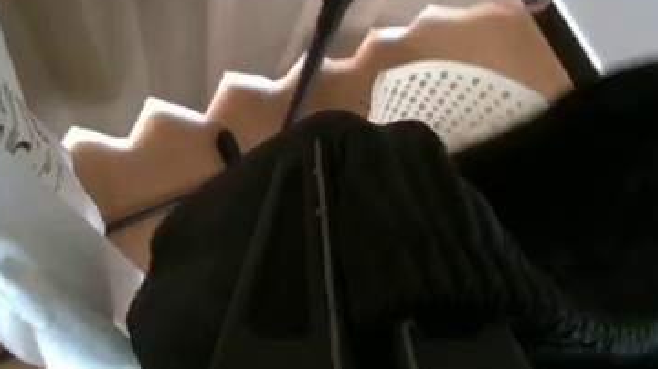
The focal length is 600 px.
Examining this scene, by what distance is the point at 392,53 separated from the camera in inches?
59.26

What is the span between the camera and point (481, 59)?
5.103 feet

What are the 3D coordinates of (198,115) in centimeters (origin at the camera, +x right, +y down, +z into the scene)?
(-30.5, -16.0, 135.7)

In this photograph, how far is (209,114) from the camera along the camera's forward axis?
54.01 inches

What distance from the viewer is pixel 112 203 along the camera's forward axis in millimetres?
1253

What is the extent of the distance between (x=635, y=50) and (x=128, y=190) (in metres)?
1.208

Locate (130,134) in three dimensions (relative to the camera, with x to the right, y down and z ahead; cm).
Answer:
(-44.6, -11.3, 129.8)

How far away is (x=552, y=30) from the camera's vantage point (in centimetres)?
159.1

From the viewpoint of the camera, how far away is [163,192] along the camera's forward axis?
1.291 metres

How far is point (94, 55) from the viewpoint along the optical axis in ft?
3.158

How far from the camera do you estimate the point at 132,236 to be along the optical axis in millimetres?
1238

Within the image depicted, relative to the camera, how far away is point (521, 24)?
163.0 cm

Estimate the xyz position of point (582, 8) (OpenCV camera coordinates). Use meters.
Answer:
(0.628, -0.440, 1.490)
